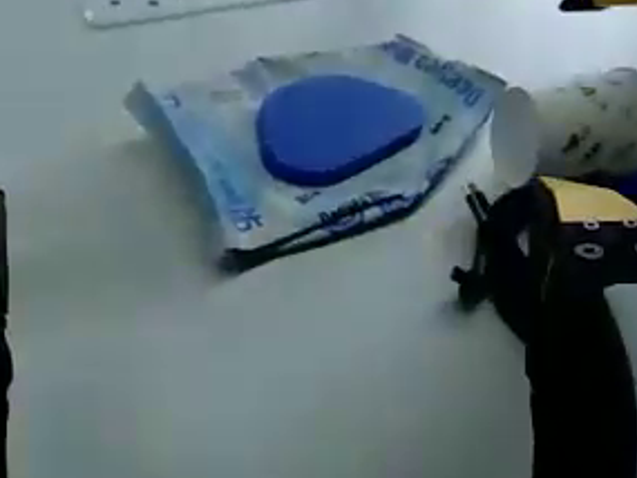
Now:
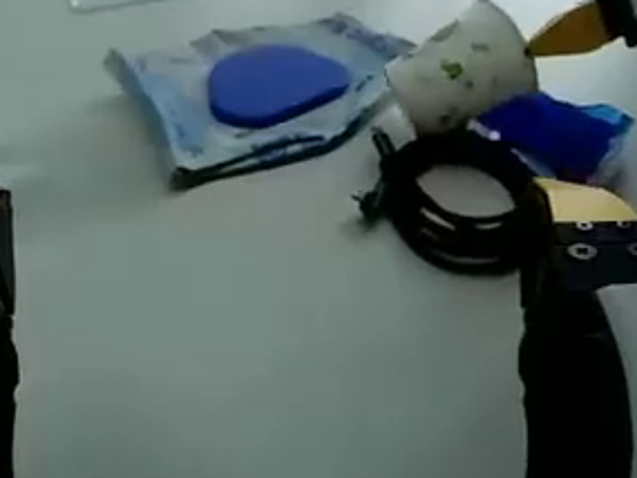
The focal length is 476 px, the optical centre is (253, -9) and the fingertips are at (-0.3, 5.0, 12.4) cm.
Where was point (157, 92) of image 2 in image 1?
[196, 140]
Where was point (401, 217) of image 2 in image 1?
[508, 298]
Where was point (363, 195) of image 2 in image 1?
[461, 272]
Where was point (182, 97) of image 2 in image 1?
[227, 145]
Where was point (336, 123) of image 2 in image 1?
[416, 178]
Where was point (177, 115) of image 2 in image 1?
[223, 169]
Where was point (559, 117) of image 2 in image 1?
out of view
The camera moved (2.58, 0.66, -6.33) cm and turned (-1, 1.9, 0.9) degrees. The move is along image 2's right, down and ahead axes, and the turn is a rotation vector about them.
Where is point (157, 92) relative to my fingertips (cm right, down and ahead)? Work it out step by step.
In image 1: (196, 140)
Lens distortion: small
With the camera's turn undone = (196, 140) rotated by (1, -1.9, -0.9) degrees = (183, 133)
Shift in y = 133 - 92 = 41 px
Pixels from centre = 133 - (-9) = 142 px
Depth = (focal length * move down - pixels from centre * move ahead) / shift = (476 * 0.66 - 142 * (-6.33)) / 41 = (314.16 - (-898.86)) / 41 = 1213.02 / 41 = 29.6 cm
Right of the camera: about -6.1 cm
Down from the camera: about 6.5 cm
Offset = (right, down, depth) - fingertips = (-6.1, 6.5, 29.6) - (-0.3, 5.0, 12.4) = (-5.8, 1.5, 17.2) cm
If I closed now, would that point be between the fingertips? no
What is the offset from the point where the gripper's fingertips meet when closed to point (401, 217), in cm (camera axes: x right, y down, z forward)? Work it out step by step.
In image 1: (508, 298)
Lens distortion: too large to triangulate
Depth by eye: about 21.6 cm
Right of the camera: about 7.6 cm
Down from the camera: about 11.6 cm
Offset = (right, down, depth) - fingertips = (7.6, 11.6, 21.6) - (-0.3, 5.0, 12.4) = (7.9, 6.6, 9.2) cm
If I closed now, would that point be between the fingertips? no
